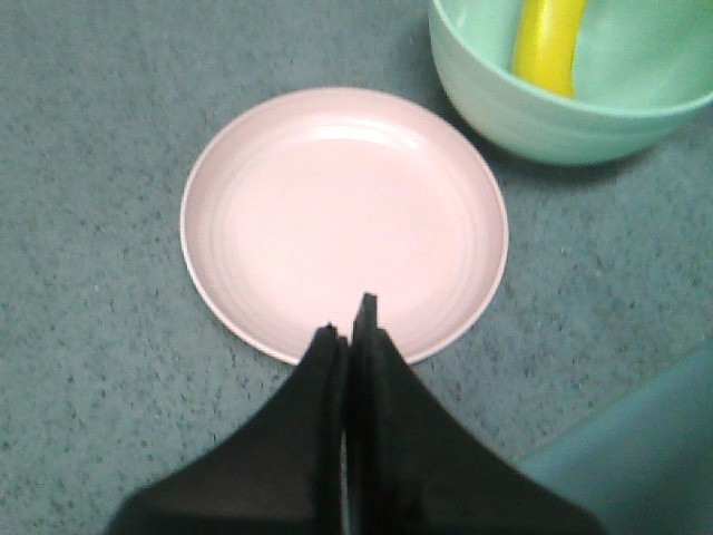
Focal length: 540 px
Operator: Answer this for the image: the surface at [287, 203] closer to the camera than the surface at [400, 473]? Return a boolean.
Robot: False
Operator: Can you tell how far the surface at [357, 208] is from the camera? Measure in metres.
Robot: About 0.363 m from the camera.
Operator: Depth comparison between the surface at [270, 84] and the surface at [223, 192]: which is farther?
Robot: The surface at [270, 84] is the farther one.
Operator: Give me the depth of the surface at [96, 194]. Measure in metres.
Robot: 0.358 m.
